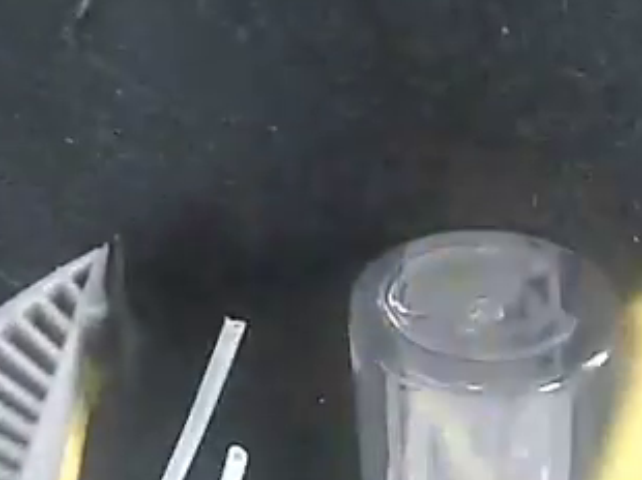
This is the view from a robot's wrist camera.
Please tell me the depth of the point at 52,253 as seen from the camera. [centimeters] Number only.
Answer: 15.7
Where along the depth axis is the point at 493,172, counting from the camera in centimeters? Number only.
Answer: 15.7
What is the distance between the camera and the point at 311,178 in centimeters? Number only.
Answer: 15.4
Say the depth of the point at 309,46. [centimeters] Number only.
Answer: 14.3
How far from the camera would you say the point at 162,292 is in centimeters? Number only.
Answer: 15.7
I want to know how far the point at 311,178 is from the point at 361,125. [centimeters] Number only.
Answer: 1.2
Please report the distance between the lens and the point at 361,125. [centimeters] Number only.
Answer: 15.0
